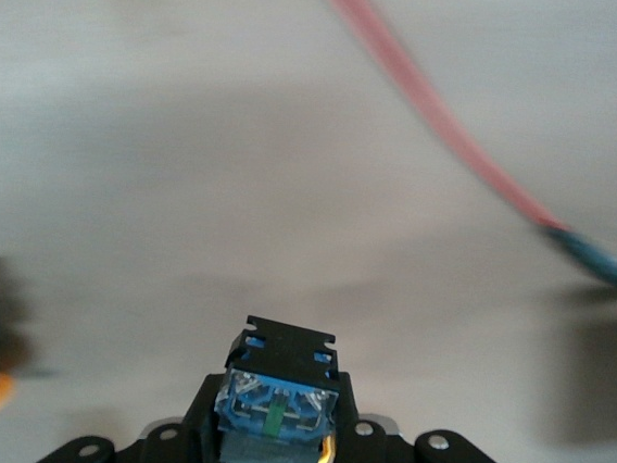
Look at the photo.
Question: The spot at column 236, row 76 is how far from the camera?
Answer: about 6.8 in

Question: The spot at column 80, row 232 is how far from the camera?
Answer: about 7.9 in

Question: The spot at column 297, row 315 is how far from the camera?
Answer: about 8.5 in

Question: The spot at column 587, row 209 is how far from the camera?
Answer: about 7.6 in

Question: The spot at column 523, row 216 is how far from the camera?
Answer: about 7.7 in

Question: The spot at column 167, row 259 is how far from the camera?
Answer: about 8.1 in

